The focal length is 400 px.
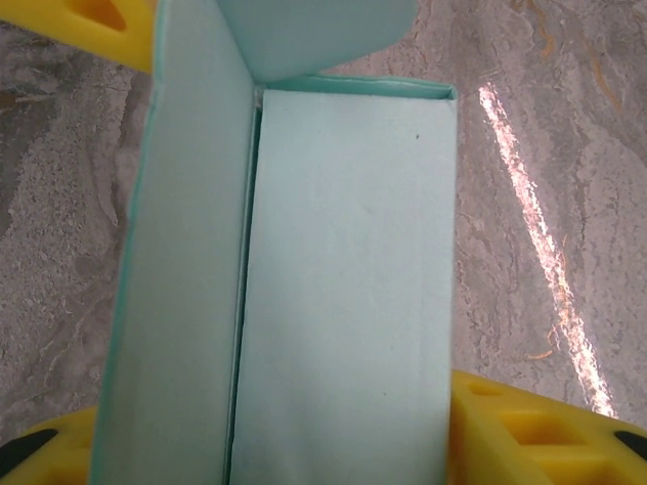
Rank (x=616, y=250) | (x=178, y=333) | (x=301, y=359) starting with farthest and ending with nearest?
(x=616, y=250), (x=301, y=359), (x=178, y=333)

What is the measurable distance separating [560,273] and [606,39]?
0.11 metres

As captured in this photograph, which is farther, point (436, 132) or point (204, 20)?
point (436, 132)

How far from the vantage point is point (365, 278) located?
7.6cm

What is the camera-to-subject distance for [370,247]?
76 mm

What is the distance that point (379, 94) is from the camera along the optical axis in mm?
81

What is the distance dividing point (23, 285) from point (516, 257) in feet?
0.75

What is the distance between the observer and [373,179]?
0.256 feet

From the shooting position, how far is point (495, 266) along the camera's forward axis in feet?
0.56

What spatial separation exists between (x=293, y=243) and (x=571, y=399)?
150 millimetres

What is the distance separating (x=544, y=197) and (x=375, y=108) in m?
0.13

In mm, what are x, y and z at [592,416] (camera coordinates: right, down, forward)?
(46, 30, 67)

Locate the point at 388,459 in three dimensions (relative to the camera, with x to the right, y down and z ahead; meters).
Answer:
(0.012, 0.039, 0.072)

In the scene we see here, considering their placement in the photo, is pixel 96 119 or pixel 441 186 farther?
pixel 96 119

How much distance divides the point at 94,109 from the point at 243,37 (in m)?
0.17

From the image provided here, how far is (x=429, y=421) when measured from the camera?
0.07 meters

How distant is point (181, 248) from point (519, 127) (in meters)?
0.17

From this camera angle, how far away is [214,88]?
0.203 ft

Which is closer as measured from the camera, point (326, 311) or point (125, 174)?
point (326, 311)

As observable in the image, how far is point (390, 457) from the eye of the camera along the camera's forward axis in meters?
0.07

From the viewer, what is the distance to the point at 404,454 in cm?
7.2

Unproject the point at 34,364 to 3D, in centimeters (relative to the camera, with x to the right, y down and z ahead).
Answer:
(-13.6, 5.7, 18.8)

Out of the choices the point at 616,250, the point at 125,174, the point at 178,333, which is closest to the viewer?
the point at 178,333
